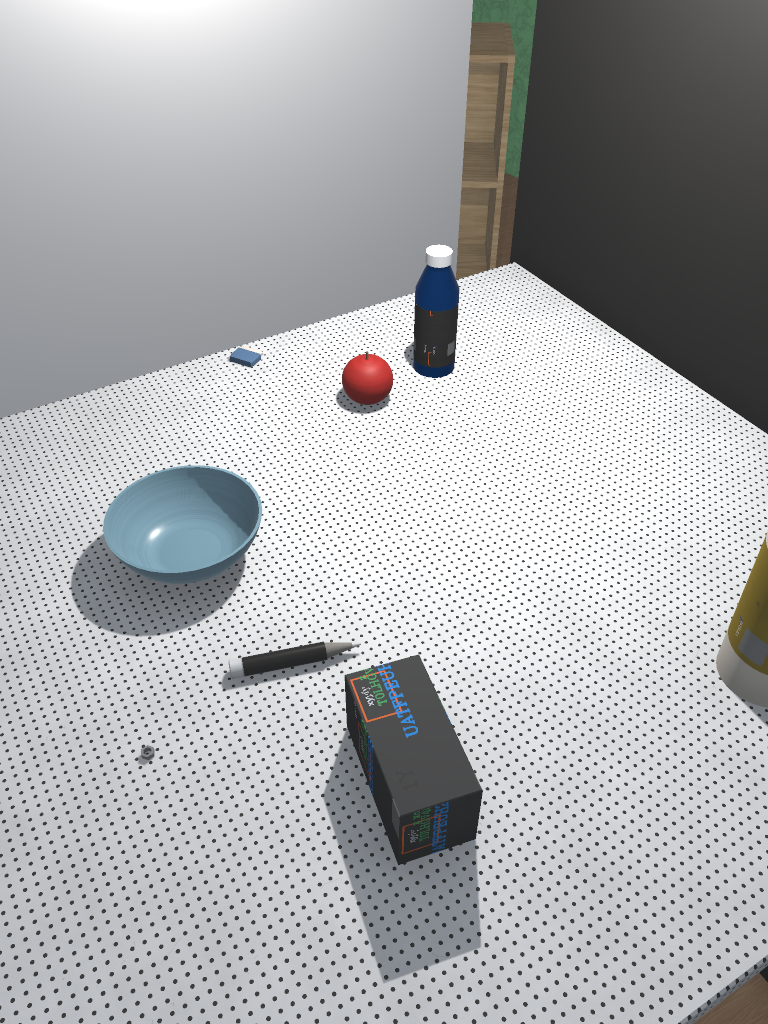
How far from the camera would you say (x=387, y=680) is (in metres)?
0.686

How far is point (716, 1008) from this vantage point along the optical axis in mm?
1384

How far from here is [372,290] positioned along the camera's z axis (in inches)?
56.59

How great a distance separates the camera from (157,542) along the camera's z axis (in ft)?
2.911

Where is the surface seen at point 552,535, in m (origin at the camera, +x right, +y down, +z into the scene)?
(0.169, 0.024, 0.902)

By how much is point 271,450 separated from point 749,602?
0.524 m

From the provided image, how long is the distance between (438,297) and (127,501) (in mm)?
420

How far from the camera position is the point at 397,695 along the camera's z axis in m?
0.676

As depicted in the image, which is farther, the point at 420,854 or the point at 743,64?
the point at 743,64

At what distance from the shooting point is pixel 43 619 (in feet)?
2.694

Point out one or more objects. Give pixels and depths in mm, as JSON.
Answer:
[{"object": "plug", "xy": [246, 356], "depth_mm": 1123}, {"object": "box", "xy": [412, 759], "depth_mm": 636}]

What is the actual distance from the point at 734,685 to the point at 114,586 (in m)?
0.564

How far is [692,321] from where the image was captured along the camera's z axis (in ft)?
3.483

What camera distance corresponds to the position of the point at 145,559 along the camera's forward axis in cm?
86.5

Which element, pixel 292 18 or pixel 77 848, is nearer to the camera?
pixel 77 848

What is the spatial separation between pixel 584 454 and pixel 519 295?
13.79 inches

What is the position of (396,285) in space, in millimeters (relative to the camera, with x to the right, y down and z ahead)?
(20, -367, 1457)

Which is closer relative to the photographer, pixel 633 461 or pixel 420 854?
pixel 420 854
